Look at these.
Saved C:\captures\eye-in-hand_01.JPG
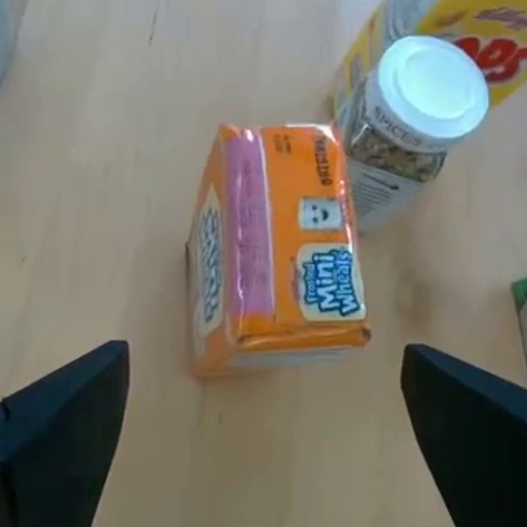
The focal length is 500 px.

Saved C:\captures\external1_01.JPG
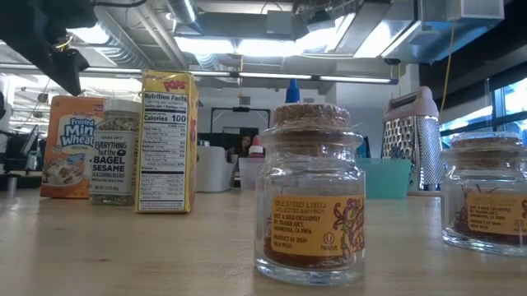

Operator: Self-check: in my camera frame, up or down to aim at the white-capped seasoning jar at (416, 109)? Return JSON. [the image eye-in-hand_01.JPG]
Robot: {"answer": "up"}
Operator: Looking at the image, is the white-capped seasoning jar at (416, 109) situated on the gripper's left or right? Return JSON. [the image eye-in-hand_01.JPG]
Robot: {"answer": "right"}
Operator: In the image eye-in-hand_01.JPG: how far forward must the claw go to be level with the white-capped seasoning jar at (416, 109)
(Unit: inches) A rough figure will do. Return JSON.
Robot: {"answer_in": 4}
